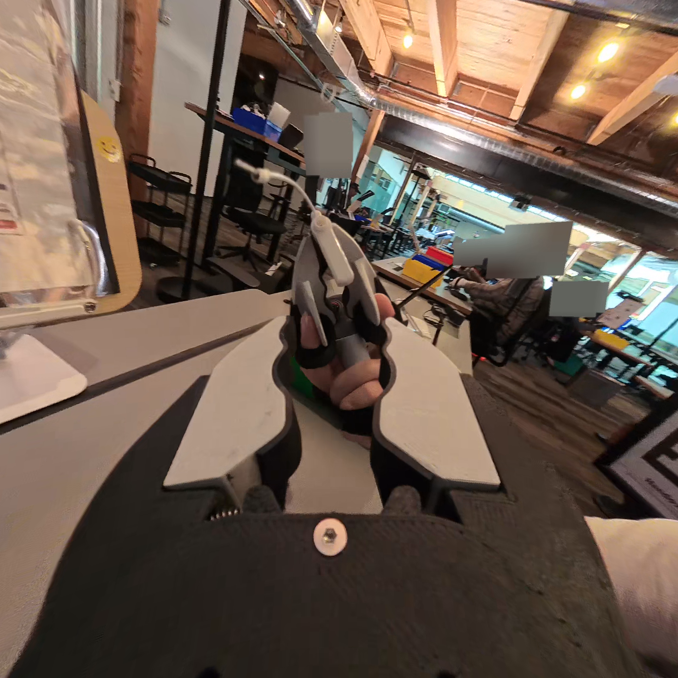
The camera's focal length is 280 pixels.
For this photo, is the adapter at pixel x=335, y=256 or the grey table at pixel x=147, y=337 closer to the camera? The adapter.
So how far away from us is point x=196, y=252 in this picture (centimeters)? 293.9 centimeters.
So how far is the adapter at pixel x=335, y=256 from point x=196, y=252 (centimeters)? 325.1 centimeters.
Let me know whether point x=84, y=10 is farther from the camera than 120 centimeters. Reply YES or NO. YES.
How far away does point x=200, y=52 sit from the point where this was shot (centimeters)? 412.8 centimeters.
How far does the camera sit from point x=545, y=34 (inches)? 111.0 inches.
